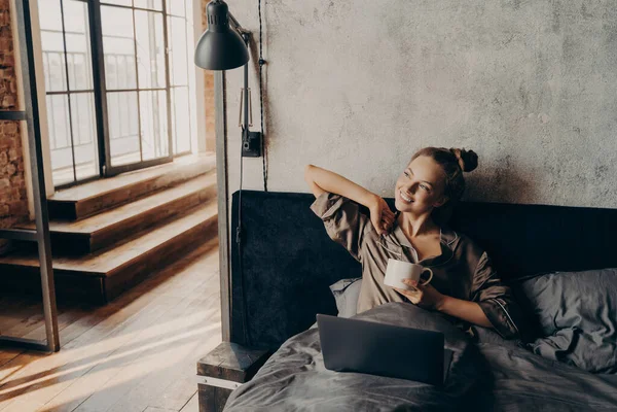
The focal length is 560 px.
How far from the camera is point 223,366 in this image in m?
2.10

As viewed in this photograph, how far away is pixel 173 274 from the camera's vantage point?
14.0 feet

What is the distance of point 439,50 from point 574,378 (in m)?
1.20

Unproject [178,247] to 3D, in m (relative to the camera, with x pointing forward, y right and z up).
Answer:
(4.64, -1.08, -0.34)

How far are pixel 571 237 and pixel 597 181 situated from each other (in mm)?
234

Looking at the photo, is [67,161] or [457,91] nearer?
[457,91]

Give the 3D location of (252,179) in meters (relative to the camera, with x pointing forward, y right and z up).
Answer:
(2.34, -0.23, 0.11)

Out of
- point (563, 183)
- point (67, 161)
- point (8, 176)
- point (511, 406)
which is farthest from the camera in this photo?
point (67, 161)

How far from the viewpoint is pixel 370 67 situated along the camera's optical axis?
2148mm

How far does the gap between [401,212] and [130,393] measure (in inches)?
59.9

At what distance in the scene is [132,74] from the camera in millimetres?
5363

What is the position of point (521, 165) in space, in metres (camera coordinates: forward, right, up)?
(2.09, 0.79, 0.15)

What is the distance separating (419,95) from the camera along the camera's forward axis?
212 cm

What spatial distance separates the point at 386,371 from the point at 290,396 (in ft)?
0.85

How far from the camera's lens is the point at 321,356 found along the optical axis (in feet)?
5.47

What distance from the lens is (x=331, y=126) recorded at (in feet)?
7.30

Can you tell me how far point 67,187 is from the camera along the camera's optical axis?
4.46 metres

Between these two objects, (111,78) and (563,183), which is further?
(111,78)

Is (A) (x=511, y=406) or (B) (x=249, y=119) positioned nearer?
(A) (x=511, y=406)

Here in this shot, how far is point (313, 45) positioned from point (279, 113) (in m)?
0.30

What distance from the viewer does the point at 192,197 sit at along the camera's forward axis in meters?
5.45

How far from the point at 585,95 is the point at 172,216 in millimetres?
3831

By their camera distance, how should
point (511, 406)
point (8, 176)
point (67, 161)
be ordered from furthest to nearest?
point (67, 161)
point (8, 176)
point (511, 406)
